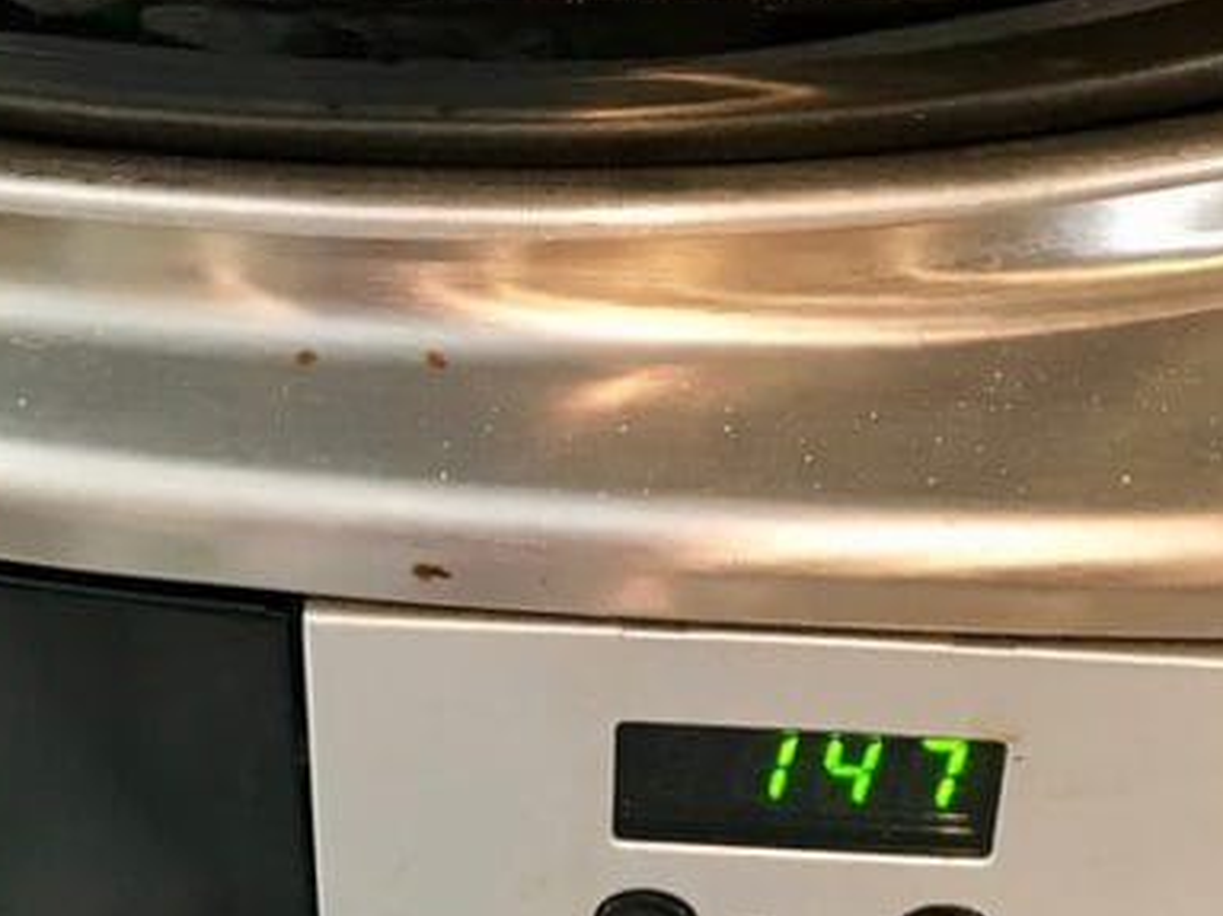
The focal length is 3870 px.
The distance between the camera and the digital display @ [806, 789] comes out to 33.4 centimetres.
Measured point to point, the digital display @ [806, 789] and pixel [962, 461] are 3.3 centimetres apart.
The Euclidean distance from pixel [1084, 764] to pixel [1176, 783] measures 0.8 centimetres.
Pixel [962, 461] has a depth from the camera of 32.5 centimetres.
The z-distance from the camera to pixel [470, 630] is 32.6 centimetres.
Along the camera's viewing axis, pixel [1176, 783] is 33.2 centimetres out.
